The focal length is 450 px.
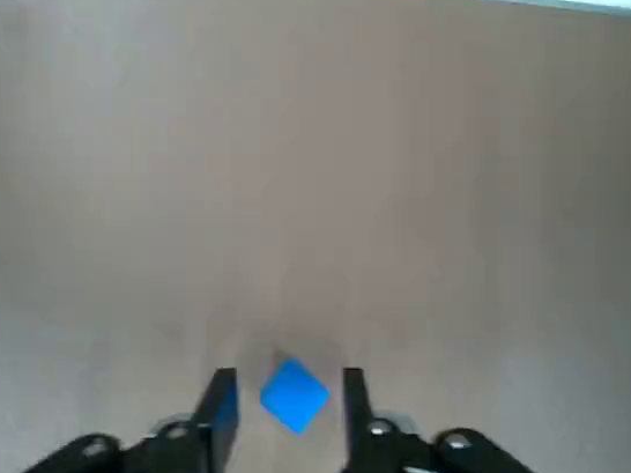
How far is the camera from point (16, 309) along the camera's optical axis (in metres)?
0.188

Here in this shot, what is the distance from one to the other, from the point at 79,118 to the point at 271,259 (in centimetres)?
10.9

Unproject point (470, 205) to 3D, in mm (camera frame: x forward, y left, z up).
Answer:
(212, -74, 15)

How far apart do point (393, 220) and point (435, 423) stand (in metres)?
0.093

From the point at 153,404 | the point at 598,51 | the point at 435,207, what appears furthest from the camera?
the point at 598,51

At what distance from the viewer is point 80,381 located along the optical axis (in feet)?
0.615

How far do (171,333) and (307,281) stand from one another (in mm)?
63

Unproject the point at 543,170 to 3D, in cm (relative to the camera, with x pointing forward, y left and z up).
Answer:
(21.8, -11.2, 3.2)

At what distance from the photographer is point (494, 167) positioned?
216mm

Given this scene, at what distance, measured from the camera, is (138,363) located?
0.625 feet

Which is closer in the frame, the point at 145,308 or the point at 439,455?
the point at 439,455

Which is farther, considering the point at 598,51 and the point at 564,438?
the point at 598,51

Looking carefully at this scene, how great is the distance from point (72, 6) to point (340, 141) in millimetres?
144

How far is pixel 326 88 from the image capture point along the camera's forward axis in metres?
0.215

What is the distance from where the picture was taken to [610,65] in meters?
0.233

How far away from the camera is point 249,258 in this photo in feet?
0.655

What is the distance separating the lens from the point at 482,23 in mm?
230

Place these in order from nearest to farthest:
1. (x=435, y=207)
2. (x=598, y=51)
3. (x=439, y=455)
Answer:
1. (x=439, y=455)
2. (x=435, y=207)
3. (x=598, y=51)

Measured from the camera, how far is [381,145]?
8.39 inches

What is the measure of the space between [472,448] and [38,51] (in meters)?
0.236

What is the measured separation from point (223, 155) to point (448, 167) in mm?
107

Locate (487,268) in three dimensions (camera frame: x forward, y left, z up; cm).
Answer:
(21.0, -8.1, -1.5)

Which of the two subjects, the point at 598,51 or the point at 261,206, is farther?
the point at 598,51
